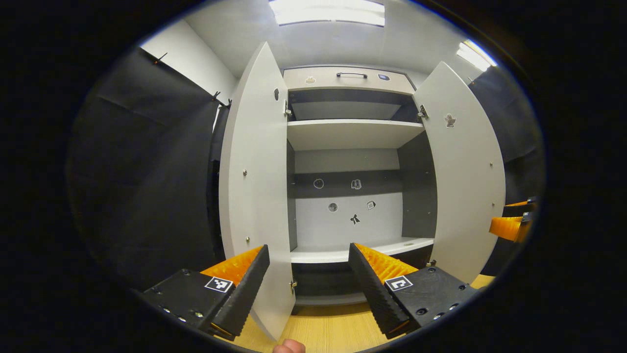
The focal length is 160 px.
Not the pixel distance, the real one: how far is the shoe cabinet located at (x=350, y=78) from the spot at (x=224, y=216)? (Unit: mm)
540 millimetres
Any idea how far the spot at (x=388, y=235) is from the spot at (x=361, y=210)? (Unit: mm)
202 millimetres
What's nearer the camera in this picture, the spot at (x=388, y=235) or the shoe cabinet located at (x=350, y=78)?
the shoe cabinet located at (x=350, y=78)
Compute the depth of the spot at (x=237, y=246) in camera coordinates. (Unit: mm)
149 millimetres
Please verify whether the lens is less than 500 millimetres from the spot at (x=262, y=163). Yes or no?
yes
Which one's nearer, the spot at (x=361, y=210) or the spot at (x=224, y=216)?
the spot at (x=224, y=216)
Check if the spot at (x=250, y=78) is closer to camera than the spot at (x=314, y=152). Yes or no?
yes
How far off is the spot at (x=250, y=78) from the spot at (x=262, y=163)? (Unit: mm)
162 millimetres
